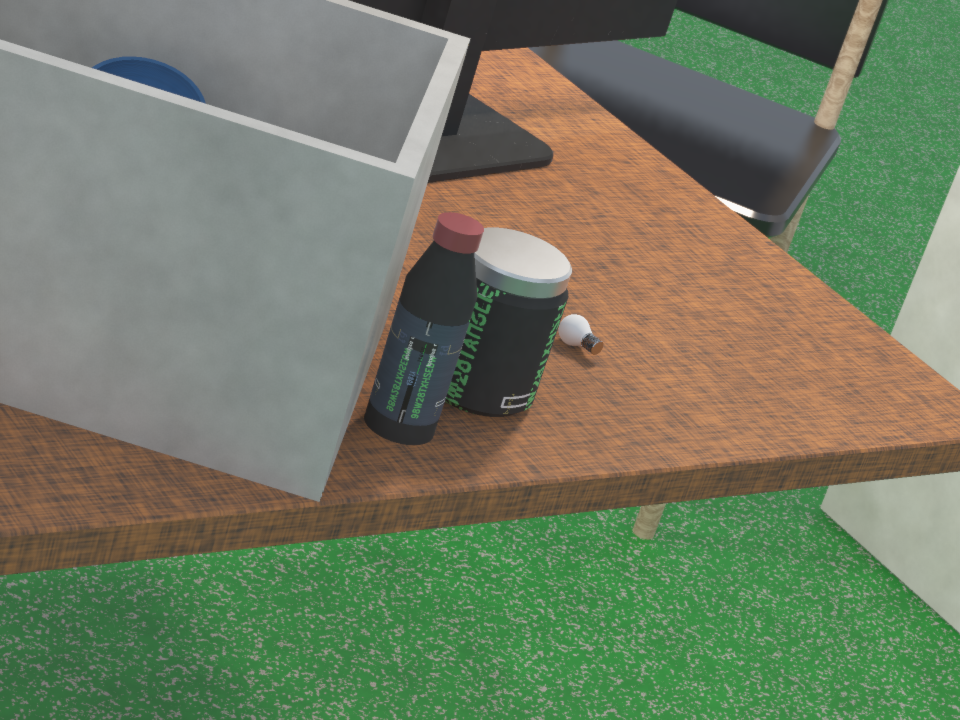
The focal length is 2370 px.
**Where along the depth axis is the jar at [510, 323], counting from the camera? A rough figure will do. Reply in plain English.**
About 5 ft.

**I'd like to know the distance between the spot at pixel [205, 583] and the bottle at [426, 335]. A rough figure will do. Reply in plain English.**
approx 4 ft

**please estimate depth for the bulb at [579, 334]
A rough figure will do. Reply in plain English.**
Maybe 6 ft.

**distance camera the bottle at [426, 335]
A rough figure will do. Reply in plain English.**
It's 5 ft away.

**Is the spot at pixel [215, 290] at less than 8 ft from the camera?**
yes

